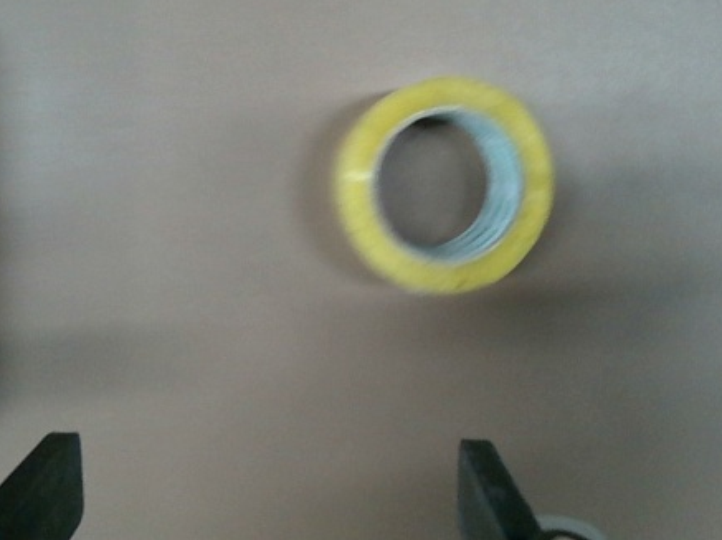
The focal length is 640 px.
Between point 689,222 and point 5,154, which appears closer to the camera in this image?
point 5,154

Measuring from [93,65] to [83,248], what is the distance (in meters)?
0.102

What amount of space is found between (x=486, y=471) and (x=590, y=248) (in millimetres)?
280

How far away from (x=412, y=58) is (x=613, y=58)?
0.384 ft

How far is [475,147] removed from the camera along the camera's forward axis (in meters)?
0.371

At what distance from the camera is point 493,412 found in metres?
0.399

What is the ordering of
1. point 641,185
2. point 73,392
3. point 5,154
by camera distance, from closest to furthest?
point 5,154 → point 73,392 → point 641,185

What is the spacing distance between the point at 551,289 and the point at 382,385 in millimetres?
115

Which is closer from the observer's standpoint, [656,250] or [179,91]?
[179,91]

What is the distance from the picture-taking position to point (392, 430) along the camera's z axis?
1.287 feet

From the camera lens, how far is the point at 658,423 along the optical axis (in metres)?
0.413

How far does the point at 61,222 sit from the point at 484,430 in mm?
276

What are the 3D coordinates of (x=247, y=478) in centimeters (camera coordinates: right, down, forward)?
(-6.9, 12.4, 38.6)

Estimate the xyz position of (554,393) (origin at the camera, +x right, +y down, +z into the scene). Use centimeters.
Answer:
(11.6, 7.4, 40.2)

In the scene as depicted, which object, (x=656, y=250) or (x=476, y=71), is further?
(x=656, y=250)

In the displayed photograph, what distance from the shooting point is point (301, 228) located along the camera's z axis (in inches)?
14.38

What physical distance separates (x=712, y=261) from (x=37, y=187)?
39.7 centimetres

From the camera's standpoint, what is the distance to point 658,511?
16.62 inches

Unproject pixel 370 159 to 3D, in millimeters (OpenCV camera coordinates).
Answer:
(5, -59, 337)

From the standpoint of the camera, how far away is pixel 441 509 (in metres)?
0.405

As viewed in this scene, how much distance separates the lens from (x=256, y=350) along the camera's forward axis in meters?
0.374

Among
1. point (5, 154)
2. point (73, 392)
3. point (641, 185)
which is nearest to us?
point (5, 154)

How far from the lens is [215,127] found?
0.349 metres
